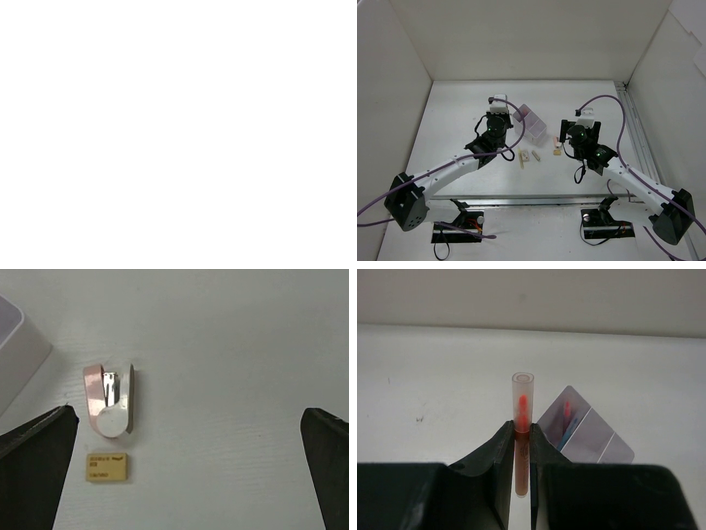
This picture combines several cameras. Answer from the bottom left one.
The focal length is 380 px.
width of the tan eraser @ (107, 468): 2.2 cm
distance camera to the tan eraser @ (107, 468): 30.7 cm
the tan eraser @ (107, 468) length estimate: 3.4 cm
